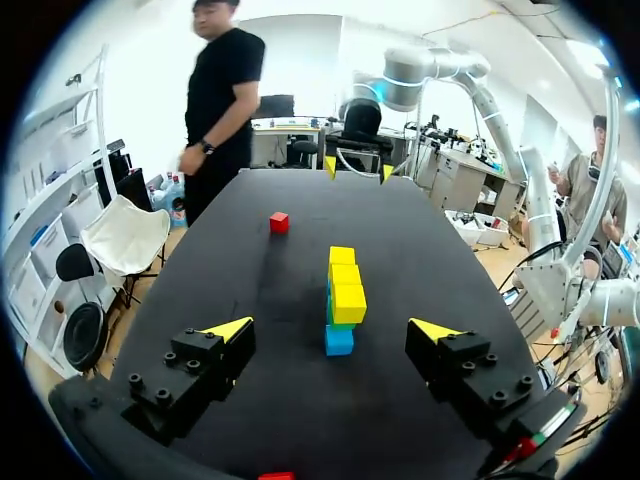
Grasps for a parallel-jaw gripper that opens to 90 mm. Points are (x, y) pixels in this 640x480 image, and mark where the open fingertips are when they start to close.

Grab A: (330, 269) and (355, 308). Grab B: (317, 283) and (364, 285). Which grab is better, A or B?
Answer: B

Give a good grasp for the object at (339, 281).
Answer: [[310, 291], [373, 288]]

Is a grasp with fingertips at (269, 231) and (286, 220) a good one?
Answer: Yes

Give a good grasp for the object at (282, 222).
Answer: [[268, 223], [291, 229]]

